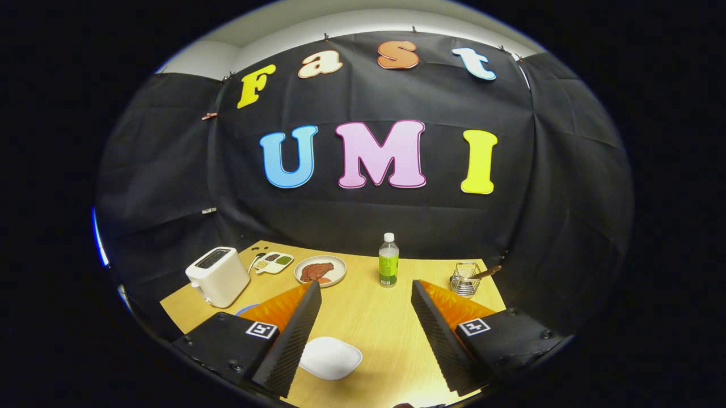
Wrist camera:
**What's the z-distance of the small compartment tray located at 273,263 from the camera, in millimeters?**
Looking through the camera, the small compartment tray located at 273,263 is about 705 millimeters away.

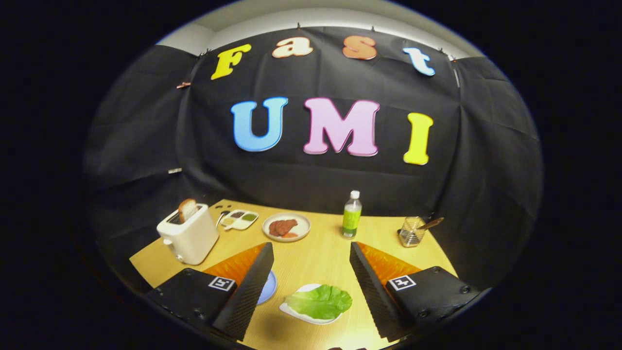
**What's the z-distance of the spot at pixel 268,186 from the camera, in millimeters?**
Looking through the camera, the spot at pixel 268,186 is about 854 millimeters away.

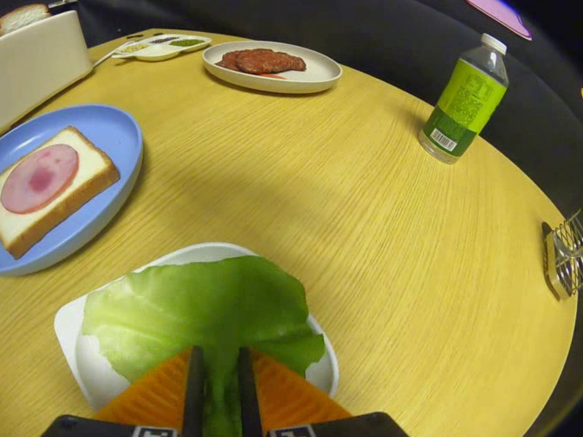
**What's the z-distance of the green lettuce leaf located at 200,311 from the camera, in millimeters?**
Looking through the camera, the green lettuce leaf located at 200,311 is about 140 millimeters away.

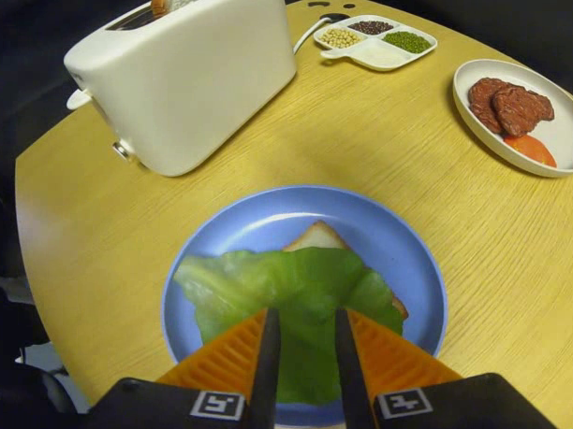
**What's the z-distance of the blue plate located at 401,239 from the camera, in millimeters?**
Looking through the camera, the blue plate located at 401,239 is about 215 millimeters away.

